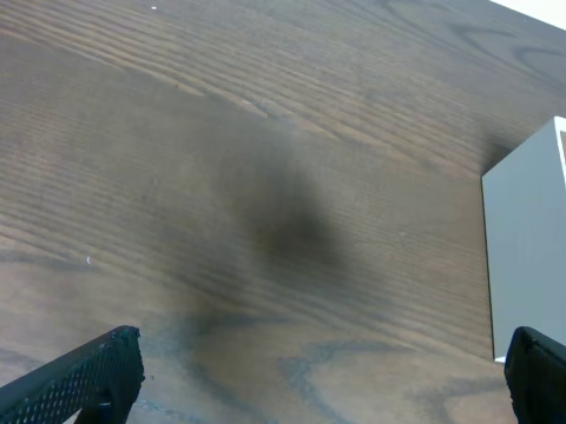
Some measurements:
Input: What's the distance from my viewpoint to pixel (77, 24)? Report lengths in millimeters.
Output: I'd estimate 379 millimeters.
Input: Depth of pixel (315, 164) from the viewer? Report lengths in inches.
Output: The depth is 14.0 inches.
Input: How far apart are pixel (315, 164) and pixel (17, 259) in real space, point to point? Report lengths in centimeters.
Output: Best guess: 24.0 centimeters.
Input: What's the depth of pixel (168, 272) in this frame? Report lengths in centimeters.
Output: I'd say 29.2 centimeters.
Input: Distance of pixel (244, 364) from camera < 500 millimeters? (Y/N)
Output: Y
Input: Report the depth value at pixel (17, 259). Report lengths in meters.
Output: Depth: 0.280 meters.
